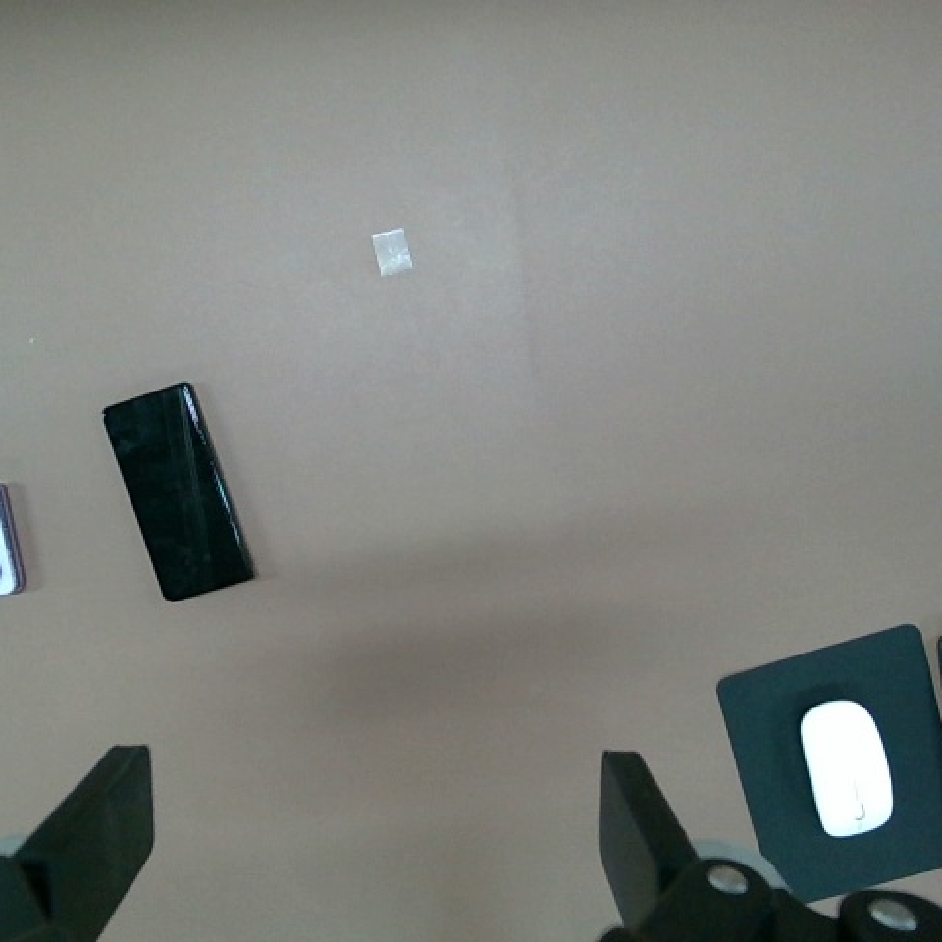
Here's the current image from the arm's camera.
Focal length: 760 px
Which side should I shove the white mouse from, right or left, so it slides out of the frame across the more distant side edge?
A: right
B: left
-> A
If this photo were flipped horizontally, left to right, would the white mouse be on the left or right side of the phone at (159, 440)?
A: left
B: right
-> A
One statement says the phone is right of the image centre; another says it is left. Which should be accepted, the first or the second?
A: the second
B: the first
-> A
